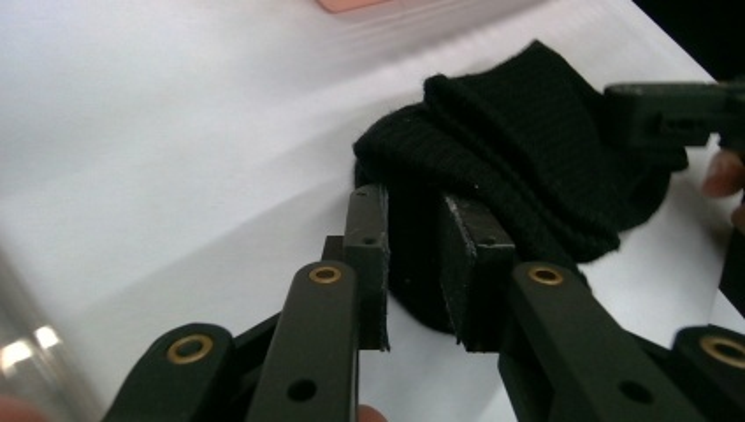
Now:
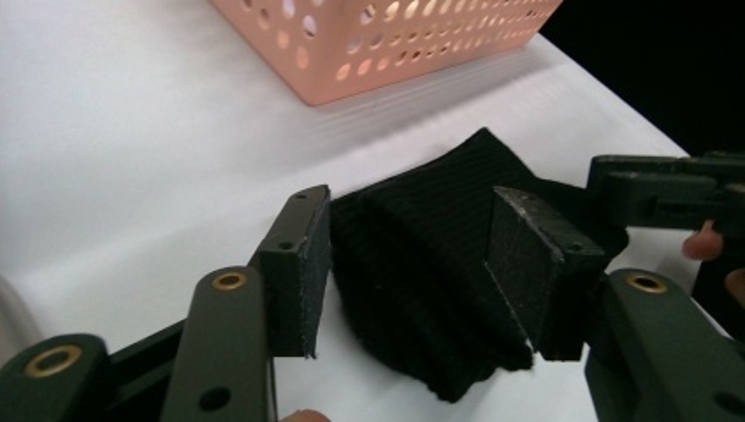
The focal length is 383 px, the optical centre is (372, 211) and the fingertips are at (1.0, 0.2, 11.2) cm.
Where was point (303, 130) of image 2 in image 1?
[324, 42]
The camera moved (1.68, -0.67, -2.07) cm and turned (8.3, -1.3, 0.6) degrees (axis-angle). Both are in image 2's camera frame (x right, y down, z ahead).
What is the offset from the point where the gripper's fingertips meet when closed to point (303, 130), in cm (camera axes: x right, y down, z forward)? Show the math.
In image 1: (324, 42)
Lens distortion: small
Without the rotation = (324, 42) rotated by (-8.3, 1.3, -0.6) degrees = (334, 105)
Shift in x = 334 - 303 = 31 px
Pixels from centre = 334 - 372 = -38 px
Depth = (focal length * move right - pixels from centre * move ahead) / shift = (383 * 1.68 - (-38) * (-2.07)) / 31 = (643.44 - 78.66) / 31 = 564.78 / 31 = 18.2 cm
Right of the camera = (x - centre x) * depth / focal length = (303 - 372) * 18.2 / 383 = -3.3 cm
Down from the camera = (y - centre y) * depth / focal length = (130 - 211) * 18.2 / 383 = -3.8 cm
Offset = (right, down, depth) - fingertips = (-3.3, -3.8, 18.2) - (1.0, 0.2, 11.2) = (-4.3, -4.0, 7.0) cm
Between the fingers? no
